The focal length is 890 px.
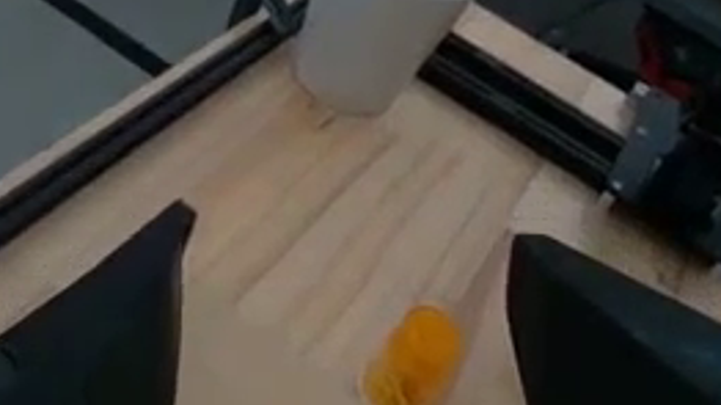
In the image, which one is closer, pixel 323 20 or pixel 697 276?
pixel 323 20

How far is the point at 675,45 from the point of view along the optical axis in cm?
253.8

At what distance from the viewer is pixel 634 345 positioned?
0.082 m

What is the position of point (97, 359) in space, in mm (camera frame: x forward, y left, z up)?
(71, 21, -12)

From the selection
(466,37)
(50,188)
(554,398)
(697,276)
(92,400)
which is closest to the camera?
(92,400)

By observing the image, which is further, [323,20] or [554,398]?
[323,20]

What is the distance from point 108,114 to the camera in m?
0.630

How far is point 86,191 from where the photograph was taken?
59.0cm

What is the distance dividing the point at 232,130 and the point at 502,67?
308mm

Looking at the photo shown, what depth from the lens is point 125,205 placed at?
596mm

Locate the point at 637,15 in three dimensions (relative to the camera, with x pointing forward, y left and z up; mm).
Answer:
(2834, -859, 589)

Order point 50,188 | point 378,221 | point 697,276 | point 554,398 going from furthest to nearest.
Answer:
point 697,276 → point 378,221 → point 50,188 → point 554,398

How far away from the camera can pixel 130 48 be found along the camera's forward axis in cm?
208.1

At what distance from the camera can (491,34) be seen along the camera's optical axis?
943 mm

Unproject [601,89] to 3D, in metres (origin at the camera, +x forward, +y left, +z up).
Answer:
(0.948, -0.248, 0.119)

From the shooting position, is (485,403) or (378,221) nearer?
(485,403)

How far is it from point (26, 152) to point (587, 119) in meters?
1.229

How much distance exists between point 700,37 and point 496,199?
6.444ft

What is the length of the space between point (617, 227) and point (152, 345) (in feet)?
2.458

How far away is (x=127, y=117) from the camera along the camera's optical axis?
25.06 inches

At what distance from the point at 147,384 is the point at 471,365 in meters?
0.551

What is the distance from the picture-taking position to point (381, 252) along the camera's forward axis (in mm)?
663

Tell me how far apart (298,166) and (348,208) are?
5.1cm
